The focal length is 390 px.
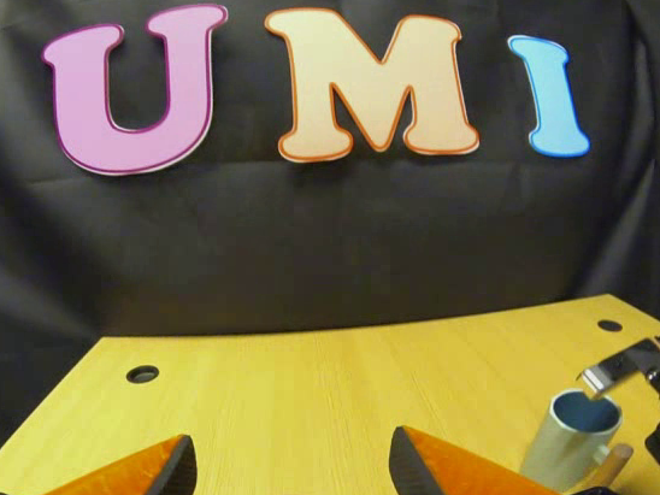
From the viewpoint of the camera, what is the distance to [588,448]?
221 millimetres

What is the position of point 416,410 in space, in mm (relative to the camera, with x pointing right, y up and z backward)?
(112, -227, -433)

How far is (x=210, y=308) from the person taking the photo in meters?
0.624

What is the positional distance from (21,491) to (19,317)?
429 mm

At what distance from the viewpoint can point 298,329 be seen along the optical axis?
670mm

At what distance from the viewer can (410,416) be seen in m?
0.420

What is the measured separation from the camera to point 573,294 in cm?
76.9

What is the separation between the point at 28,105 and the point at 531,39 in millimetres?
919

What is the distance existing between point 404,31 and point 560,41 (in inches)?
14.44

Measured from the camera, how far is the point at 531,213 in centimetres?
67.2

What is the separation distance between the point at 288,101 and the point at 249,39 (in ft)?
0.450

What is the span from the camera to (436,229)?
0.648 m

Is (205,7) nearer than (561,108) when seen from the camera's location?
Yes

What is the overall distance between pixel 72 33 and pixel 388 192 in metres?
0.633

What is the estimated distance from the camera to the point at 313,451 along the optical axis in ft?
1.193

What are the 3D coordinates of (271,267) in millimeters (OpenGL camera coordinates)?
(-96, -38, -626)

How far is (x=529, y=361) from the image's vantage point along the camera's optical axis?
534 mm

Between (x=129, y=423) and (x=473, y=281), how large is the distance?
63.6cm

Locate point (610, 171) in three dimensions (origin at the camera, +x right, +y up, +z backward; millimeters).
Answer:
(614, 196, -662)

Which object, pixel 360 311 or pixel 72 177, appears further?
pixel 360 311

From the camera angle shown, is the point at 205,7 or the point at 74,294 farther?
the point at 74,294
